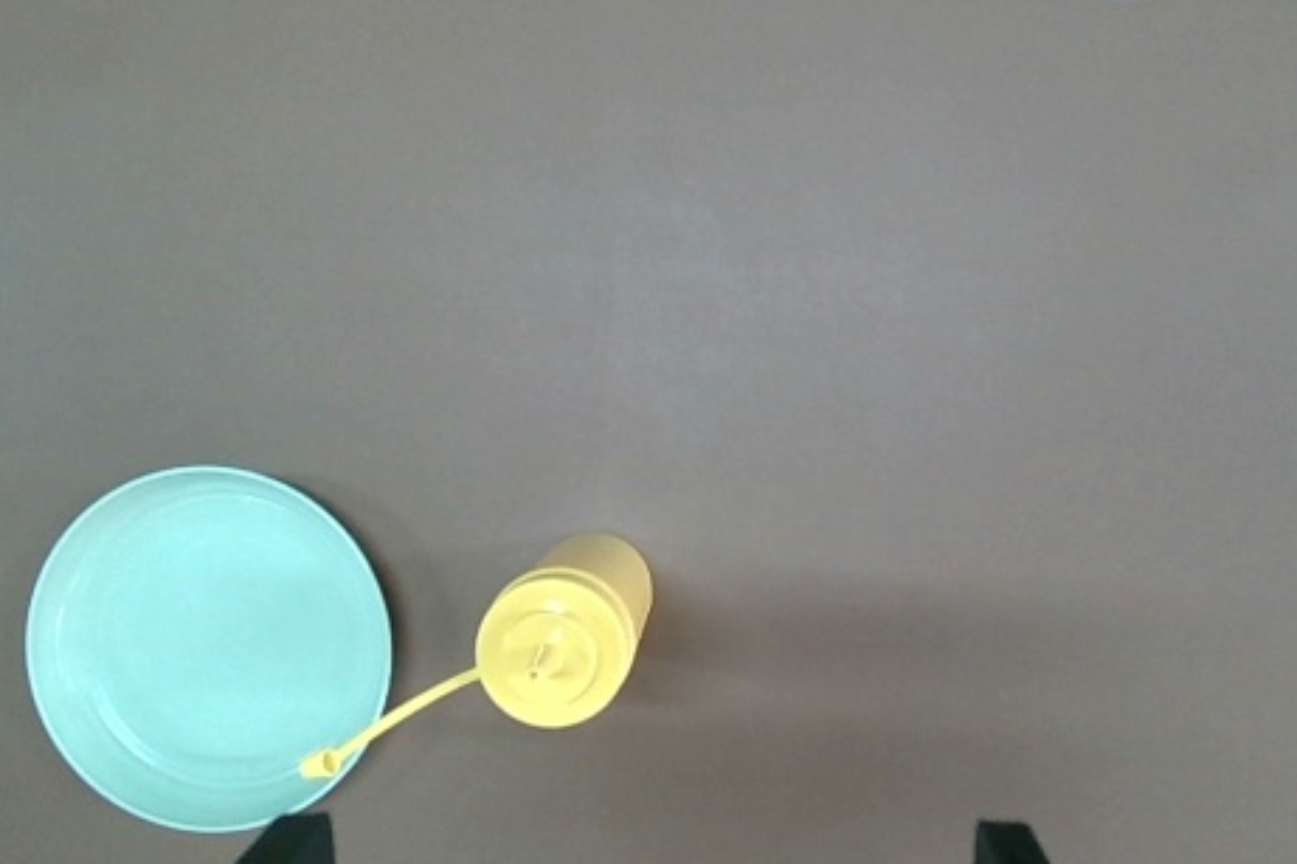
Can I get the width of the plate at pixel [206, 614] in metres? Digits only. 0.195
